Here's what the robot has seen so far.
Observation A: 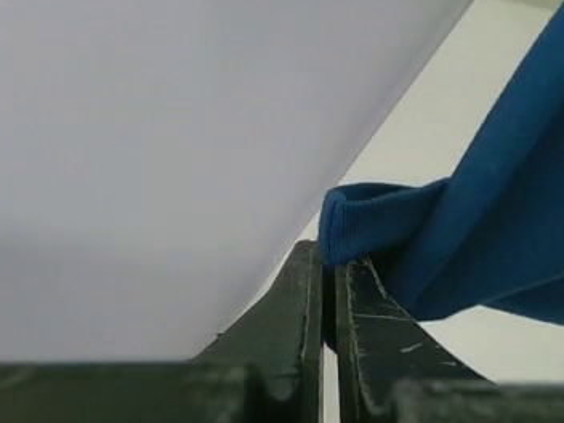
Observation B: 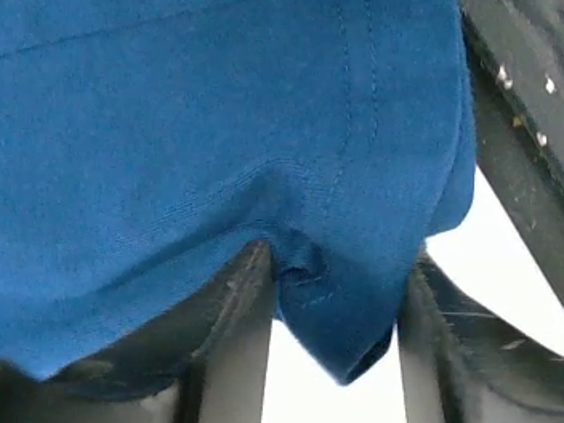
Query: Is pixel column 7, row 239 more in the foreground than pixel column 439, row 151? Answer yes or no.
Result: No.
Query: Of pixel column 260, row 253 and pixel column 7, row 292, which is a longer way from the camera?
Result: Pixel column 7, row 292 is further away.
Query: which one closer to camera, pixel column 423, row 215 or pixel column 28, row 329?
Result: Looks like pixel column 423, row 215.
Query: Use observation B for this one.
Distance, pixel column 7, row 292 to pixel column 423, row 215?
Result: About 11.6 cm, straight-line.
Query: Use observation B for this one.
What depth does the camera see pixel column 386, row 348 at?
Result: 13.8 cm, roughly.
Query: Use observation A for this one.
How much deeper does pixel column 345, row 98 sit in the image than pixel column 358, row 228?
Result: About 85.8 cm.
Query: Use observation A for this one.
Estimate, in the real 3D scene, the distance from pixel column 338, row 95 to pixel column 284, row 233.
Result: approx 23.6 cm
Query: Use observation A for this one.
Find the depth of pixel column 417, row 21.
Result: The camera is 101.2 cm from pixel column 417, row 21.
